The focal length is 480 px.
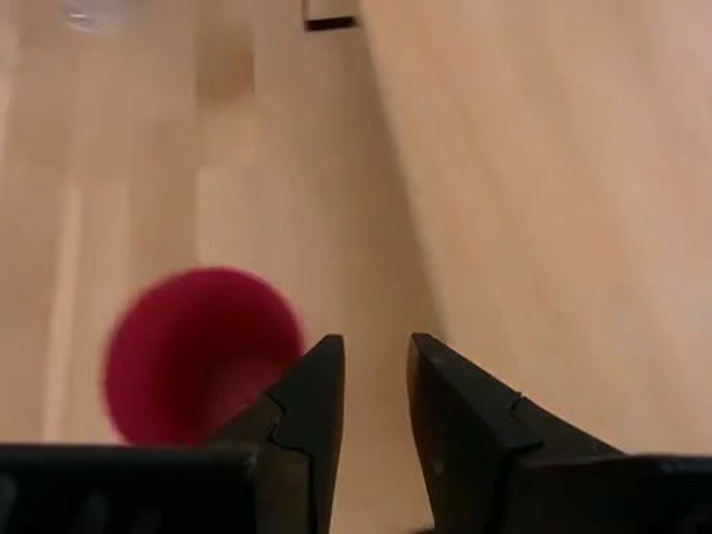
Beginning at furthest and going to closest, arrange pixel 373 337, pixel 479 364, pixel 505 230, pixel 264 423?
pixel 373 337
pixel 505 230
pixel 479 364
pixel 264 423

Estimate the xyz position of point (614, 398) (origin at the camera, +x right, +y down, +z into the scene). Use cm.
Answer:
(8.7, 4.4, 16.5)

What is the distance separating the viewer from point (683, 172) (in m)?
0.207

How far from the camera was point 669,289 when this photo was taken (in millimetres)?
185

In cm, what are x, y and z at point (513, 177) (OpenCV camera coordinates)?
(6.4, -3.6, 19.8)

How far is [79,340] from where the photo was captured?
11.74 inches

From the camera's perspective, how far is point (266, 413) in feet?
0.223

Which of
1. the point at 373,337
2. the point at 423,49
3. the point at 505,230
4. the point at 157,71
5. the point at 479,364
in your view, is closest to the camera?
the point at 479,364

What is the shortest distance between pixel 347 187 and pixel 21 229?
233 millimetres

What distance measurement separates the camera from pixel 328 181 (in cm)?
35.9

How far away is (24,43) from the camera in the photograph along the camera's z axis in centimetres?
38.2

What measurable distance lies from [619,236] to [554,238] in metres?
0.027

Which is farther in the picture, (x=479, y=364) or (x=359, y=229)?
(x=359, y=229)

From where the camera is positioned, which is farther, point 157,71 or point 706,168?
point 157,71

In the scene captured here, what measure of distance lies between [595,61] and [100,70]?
0.359 meters

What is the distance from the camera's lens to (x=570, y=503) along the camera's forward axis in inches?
1.73

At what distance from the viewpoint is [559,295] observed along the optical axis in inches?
7.03

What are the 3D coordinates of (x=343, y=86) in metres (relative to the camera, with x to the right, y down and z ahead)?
(-0.011, -0.147, 0.394)

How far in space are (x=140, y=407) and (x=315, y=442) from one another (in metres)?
0.153

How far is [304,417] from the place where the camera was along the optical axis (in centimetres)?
6.8

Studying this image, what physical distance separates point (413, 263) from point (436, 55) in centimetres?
15.2

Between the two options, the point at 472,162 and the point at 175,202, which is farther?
the point at 175,202
